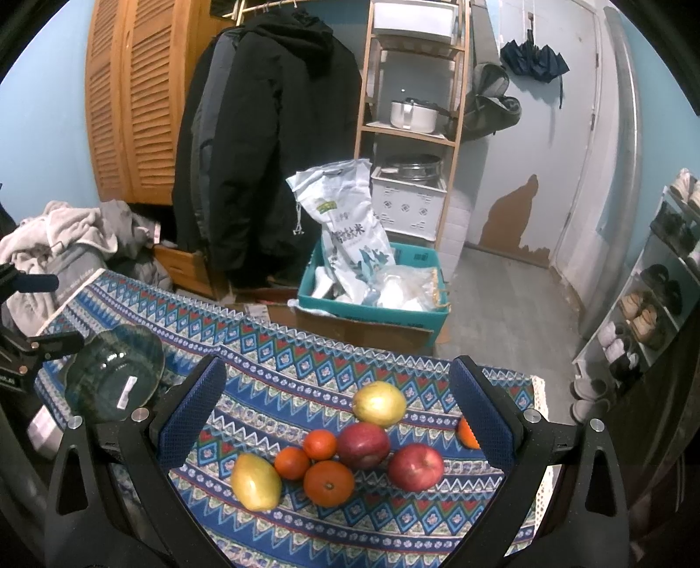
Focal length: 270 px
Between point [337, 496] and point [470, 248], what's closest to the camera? Point [337, 496].
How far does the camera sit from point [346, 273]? ~66 centimeters.
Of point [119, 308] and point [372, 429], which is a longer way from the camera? Point [119, 308].
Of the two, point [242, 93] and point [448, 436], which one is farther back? Point [242, 93].
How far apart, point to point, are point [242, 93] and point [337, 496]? ~78 centimeters.
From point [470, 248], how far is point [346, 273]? ~123 centimeters.
